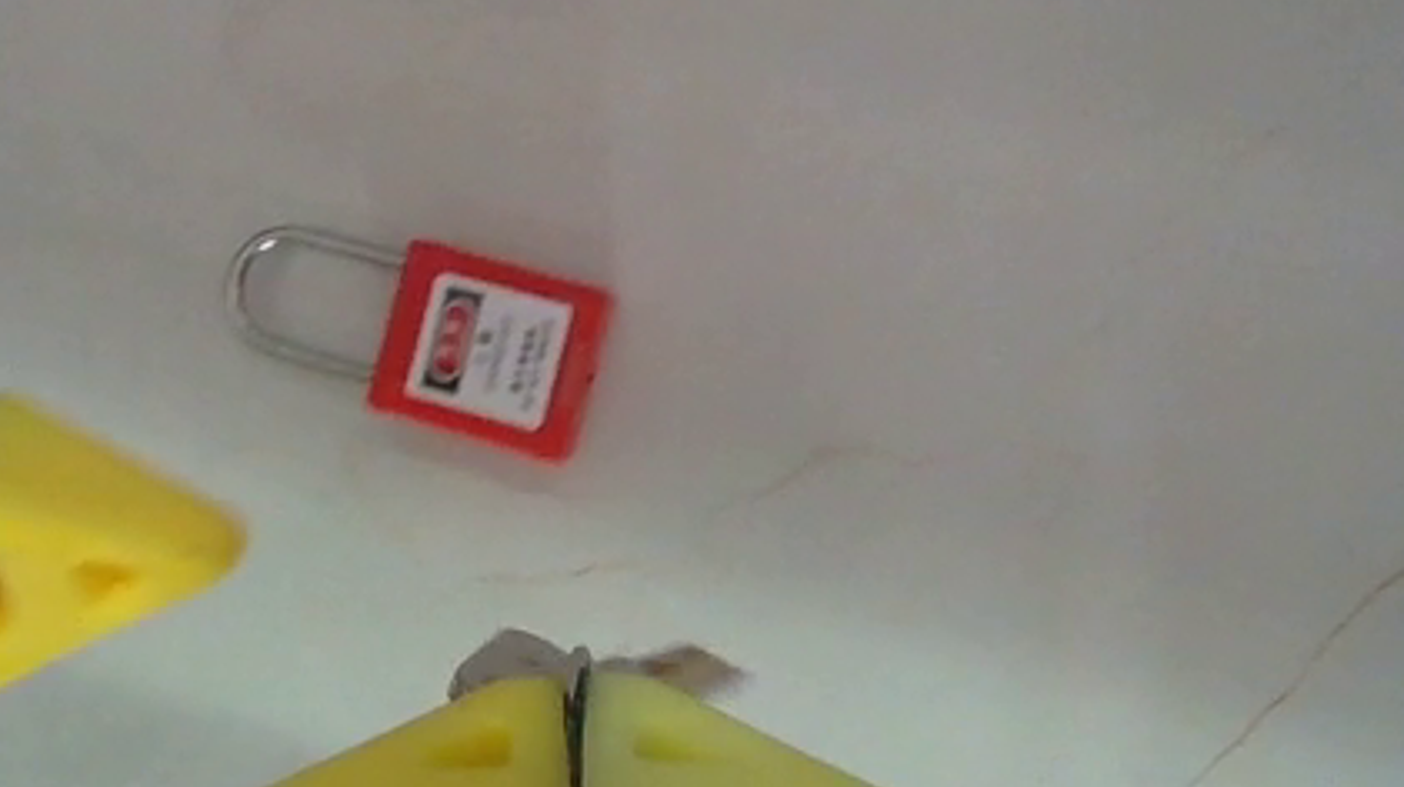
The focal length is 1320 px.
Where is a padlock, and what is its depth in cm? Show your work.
Position in the image: (488, 345)
Edges: (387, 412), (433, 245)
Size in the image = sqrt((433 - 387)**2 + (412 - 245)**2) = 173 px
Real size ~ 3.7 cm
Depth = focal length * real size / size in the image = 1320 * 3.7 / 173 = 28.2 cm
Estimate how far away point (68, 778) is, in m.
0.31
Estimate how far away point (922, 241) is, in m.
0.29
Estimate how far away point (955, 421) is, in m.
0.28
